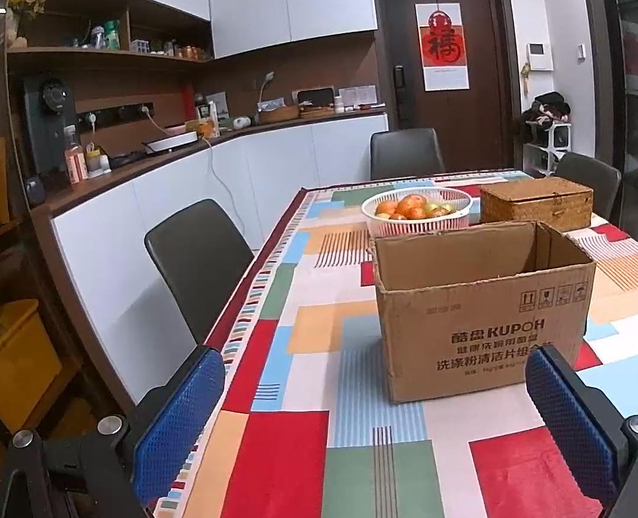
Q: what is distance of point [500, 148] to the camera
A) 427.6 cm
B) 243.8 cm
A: B
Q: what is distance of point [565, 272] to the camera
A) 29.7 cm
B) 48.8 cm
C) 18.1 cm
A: A
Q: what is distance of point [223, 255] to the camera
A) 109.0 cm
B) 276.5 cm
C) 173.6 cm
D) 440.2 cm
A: A
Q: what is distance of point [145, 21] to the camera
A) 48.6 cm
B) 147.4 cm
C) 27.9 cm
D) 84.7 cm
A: B
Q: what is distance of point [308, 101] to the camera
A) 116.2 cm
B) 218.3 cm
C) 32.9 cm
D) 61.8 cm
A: B
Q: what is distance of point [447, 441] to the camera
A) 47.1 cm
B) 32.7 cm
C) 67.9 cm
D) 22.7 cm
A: B
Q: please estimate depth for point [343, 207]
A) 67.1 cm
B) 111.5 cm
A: B
